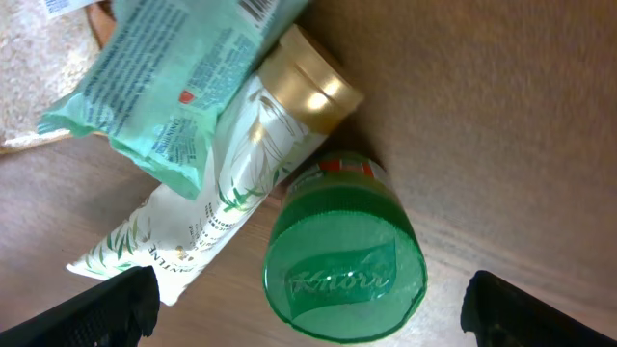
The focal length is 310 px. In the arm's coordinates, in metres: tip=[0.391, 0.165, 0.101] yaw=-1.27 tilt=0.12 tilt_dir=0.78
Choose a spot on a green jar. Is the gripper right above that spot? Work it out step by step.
Green jar: at (345, 268)
Spot straight below the gripper: (309, 240)
Gap right in the picture: about 0.015 m
Gap up in the picture: about -0.012 m
Picture right, in the arm's axes = (cos(yaw), sin(yaw)) = (cos(-1.27), sin(-1.27)) = (0.296, -0.955)
Picture up, in the arm's axes = (-sin(yaw), cos(yaw)) = (0.955, 0.296)
Move = gap right * picture right + gap up * picture up = 0.015 * (0.296, -0.955) + (-0.012) * (0.955, 0.296) = (-0.007, -0.018) m
Goal = tip + move = (0.391, 0.165) + (-0.007, -0.018) = (0.384, 0.147) m
Distance to move = sqrt((-0.007)^2 + (-0.018)^2) = 0.019 m
Lined up (within 0.02 m)? 0.019 < 0.02, so yes
